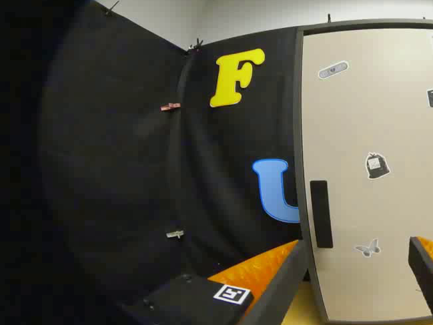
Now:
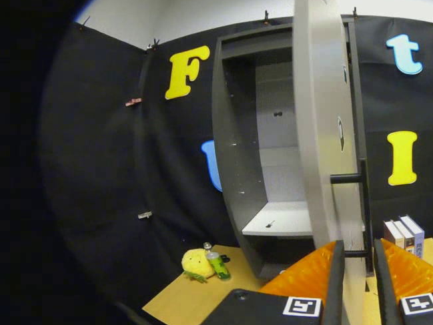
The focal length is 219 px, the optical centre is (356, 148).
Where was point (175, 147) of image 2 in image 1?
[219, 162]
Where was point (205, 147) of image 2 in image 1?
[258, 165]
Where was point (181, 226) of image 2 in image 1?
[217, 249]
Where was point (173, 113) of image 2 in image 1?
[219, 123]
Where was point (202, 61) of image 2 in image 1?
[256, 66]
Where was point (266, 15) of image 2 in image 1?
[329, 18]
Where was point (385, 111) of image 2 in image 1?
out of view
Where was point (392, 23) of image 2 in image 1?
out of view
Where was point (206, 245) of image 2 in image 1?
hidden
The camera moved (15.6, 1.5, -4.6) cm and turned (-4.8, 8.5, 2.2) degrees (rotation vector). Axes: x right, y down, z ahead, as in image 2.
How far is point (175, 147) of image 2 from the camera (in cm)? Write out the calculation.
Same point in image 1: (219, 162)
Lens distortion: too large to triangulate
Estimated depth ≈ 76.2 cm
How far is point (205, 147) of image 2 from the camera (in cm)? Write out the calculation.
Same point in image 1: (258, 165)
Lens distortion: too large to triangulate
Estimated depth ≈ 80.6 cm
